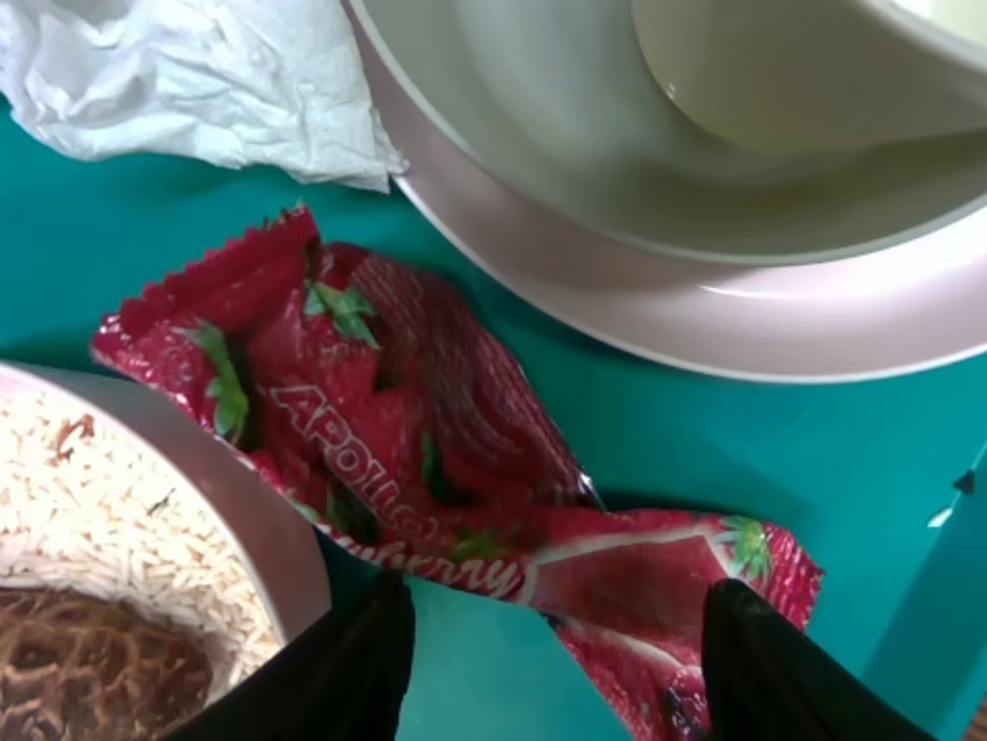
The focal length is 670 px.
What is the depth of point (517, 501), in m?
0.118
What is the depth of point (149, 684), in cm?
12.1
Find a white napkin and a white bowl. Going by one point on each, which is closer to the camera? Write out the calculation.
White napkin: at (218, 81), depth ≈ 10.0 cm
White bowl: at (521, 71), depth ≈ 12.6 cm
Comparison: 10.0 < 12.6
Closer to the camera: white napkin
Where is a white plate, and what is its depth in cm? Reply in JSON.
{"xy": [891, 311], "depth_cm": 12.7}
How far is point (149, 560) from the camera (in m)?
0.132
